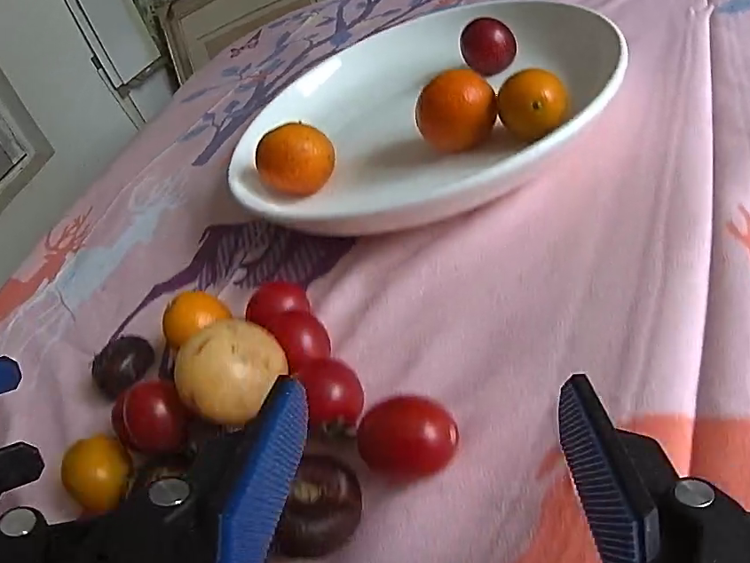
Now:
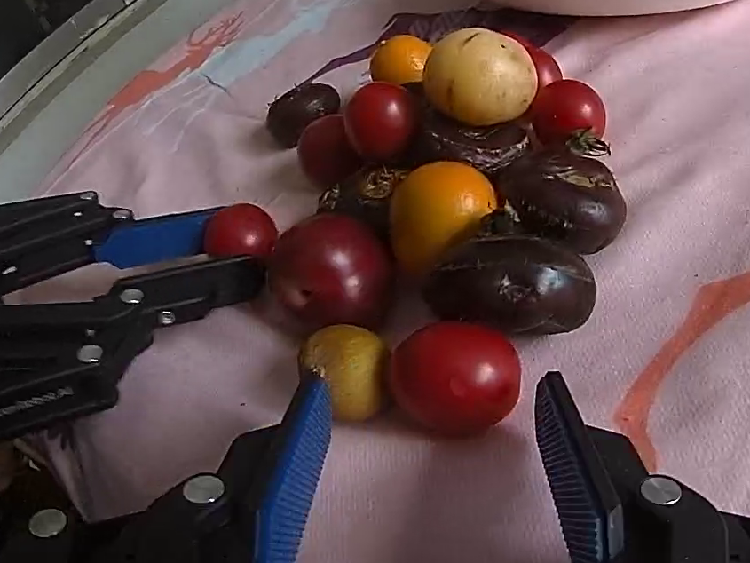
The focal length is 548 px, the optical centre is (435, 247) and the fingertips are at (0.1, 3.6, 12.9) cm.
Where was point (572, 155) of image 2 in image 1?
[314, 454]
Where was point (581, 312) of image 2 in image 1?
out of view
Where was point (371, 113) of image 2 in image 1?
[142, 413]
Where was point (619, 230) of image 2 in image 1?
[359, 537]
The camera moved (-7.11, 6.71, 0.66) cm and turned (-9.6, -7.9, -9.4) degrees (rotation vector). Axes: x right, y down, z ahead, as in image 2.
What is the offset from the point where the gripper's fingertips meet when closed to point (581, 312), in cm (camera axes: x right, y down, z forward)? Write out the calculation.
Same point in image 1: out of view, so can't triangulate
Depth ≈ 13.7 cm
Right of the camera ≈ 3.8 cm
Down from the camera ≈ 1.7 cm
Offset = (right, down, depth) - fingertips = (3.8, 1.7, 13.7) - (0.1, 3.6, 12.9) = (3.7, -1.9, 0.8) cm
Between the fingers? maybe
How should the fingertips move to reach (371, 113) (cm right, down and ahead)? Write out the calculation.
Same point in image 1: (142, 413)
Lens distortion: too large to triangulate
Depth ≈ 19.8 cm
Right of the camera ≈ -2.4 cm
Down from the camera ≈ -5.0 cm
Offset = (right, down, depth) - fingertips = (-2.4, -5.0, 19.8) - (0.1, 3.6, 12.9) = (-2.5, -8.6, 6.9) cm
Between the fingers? no
